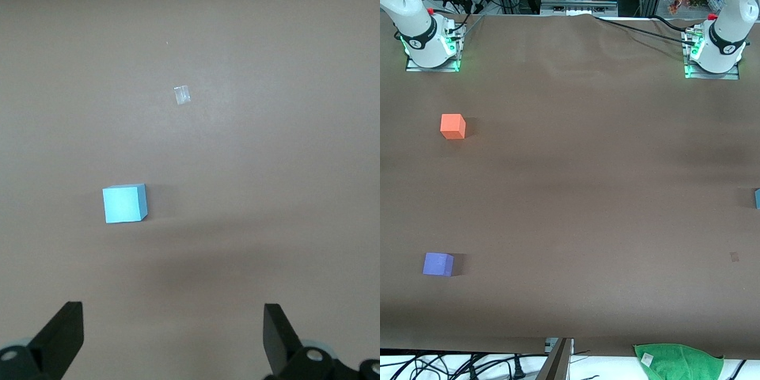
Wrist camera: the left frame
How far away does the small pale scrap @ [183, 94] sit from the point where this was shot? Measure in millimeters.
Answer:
547 mm.
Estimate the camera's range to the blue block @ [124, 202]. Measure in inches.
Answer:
20.5 in.
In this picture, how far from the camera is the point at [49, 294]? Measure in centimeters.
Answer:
61.2 cm.
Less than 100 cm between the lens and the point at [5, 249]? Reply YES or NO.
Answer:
YES.
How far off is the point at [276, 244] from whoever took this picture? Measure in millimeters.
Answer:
575 mm.
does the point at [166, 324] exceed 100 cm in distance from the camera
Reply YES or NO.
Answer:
NO.
